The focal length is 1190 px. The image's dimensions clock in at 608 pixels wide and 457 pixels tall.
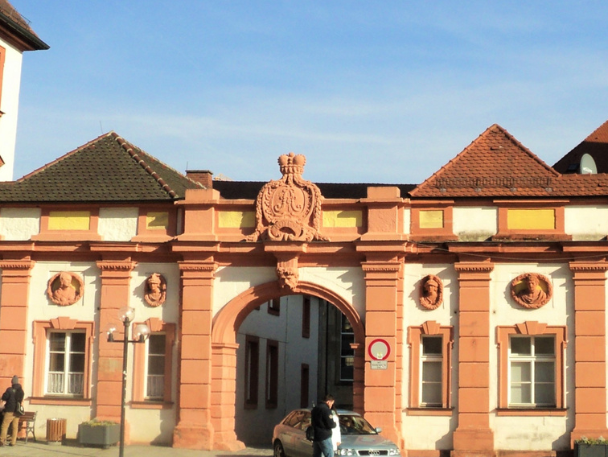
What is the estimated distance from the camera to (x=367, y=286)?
28.1 meters

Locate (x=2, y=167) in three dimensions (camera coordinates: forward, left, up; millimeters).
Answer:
(39716, 9836, 1999)

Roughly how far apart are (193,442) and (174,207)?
567 centimetres

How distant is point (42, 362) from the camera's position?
30024mm

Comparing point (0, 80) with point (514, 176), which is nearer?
point (514, 176)

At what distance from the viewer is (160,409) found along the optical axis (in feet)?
95.2

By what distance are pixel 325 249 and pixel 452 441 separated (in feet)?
17.6

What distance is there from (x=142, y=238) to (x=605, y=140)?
3250cm

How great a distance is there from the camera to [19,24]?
3998cm

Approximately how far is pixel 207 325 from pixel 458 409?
6274 mm

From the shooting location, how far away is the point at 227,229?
29.3 metres

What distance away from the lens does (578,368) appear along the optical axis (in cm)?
2713

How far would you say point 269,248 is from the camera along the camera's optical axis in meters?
28.6

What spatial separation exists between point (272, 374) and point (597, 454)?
15.3m

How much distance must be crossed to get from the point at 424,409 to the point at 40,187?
36.8 ft

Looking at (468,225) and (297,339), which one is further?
(297,339)

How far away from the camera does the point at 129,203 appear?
2983 centimetres

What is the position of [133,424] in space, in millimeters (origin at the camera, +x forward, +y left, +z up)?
(29077, 4057, -4661)

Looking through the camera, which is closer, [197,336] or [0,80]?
[197,336]

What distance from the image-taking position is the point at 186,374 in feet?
94.3

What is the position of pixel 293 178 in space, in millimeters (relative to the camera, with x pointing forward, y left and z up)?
(28871, 238, 1214)
